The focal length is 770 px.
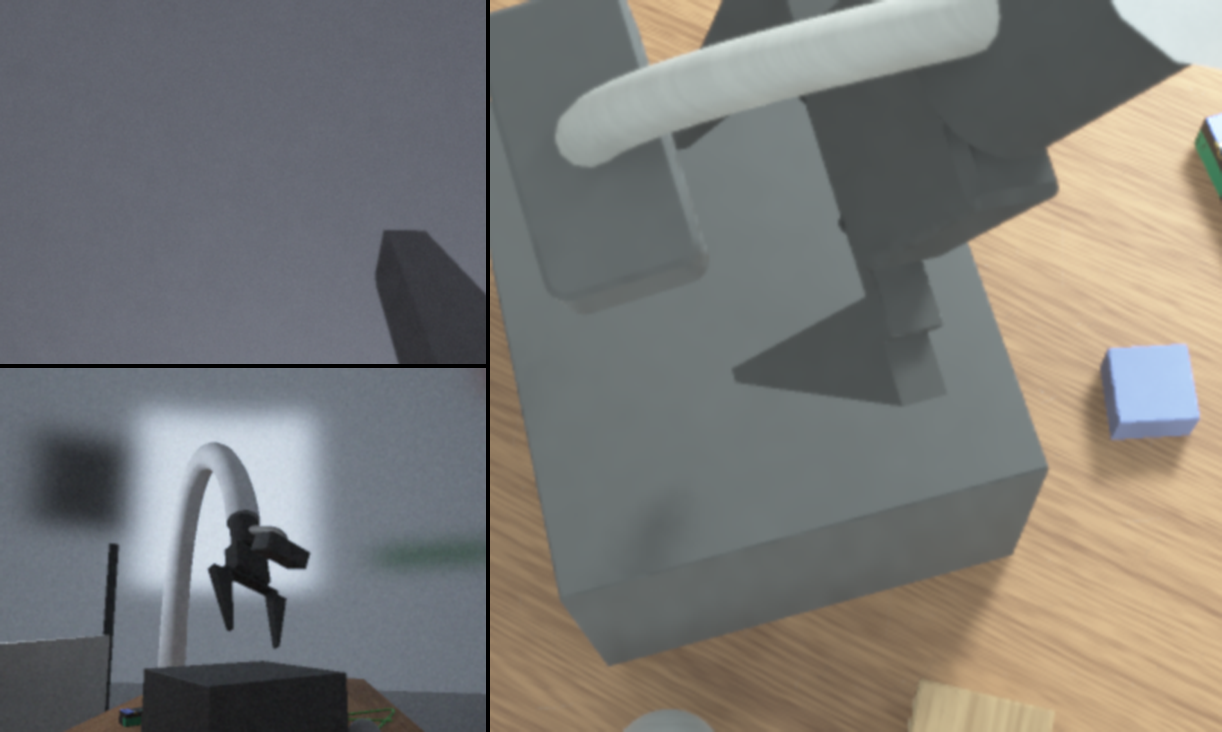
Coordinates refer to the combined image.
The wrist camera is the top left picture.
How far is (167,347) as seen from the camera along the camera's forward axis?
0.136 meters

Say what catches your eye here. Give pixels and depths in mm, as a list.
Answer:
- box (116,123): 126 mm

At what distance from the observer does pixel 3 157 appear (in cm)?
12.0

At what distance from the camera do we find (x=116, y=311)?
131mm

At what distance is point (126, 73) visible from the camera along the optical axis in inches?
4.94

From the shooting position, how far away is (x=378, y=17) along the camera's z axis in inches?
5.58

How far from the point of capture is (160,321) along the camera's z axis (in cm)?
13.4
